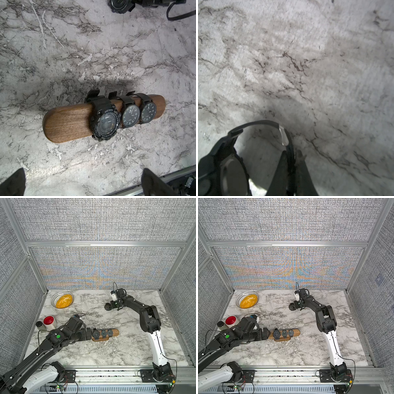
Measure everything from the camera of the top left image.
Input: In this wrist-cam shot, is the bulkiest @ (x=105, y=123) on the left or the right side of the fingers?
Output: right
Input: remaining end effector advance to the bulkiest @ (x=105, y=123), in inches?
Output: roughly 3.4 in
